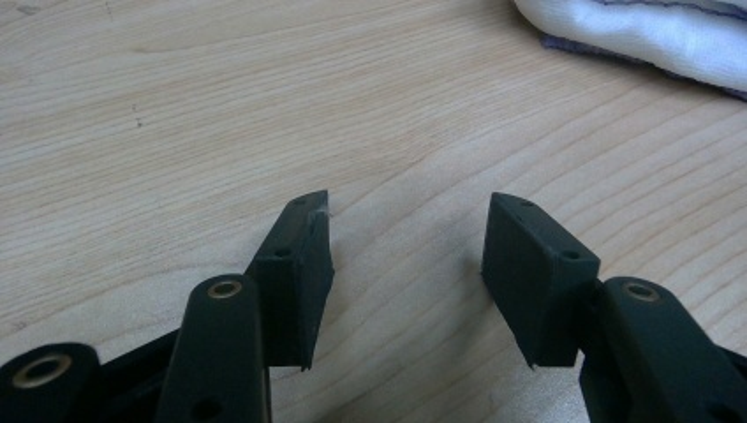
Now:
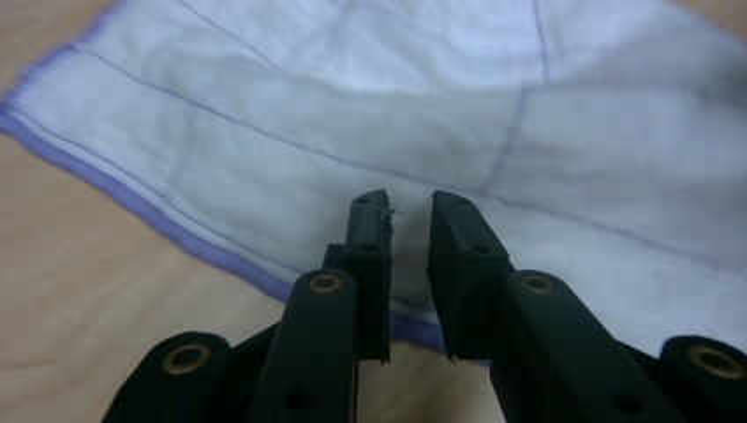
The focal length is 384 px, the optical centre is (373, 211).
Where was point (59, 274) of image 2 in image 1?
[266, 180]
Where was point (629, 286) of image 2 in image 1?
out of view
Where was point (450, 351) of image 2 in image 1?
on the gripper
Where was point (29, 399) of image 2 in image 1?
hidden
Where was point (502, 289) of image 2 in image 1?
on the gripper
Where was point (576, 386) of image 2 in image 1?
on the gripper
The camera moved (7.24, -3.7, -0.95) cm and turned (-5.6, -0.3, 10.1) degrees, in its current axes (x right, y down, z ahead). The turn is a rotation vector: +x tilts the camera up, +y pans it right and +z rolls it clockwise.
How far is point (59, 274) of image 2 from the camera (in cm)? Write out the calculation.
In image 1: (266, 180)
Lens distortion: small
With the camera's turn undone = (266, 180) rotated by (5.6, 0.3, -10.1) degrees = (260, 161)
Shift in x = 260 - 59 = 201 px
Pixels from centre = 260 - 373 = -113 px
Depth = (focal length * move right - pixels from centre * move ahead) / shift = (384 * 7.24 - (-113) * (-0.95)) / 201 = (2780.16 - 107.35) / 201 = 2672.81 / 201 = 13.3 cm
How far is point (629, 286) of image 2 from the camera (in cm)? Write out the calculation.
In image 1: out of view, so can't triangulate
Depth ~ 11.4 cm
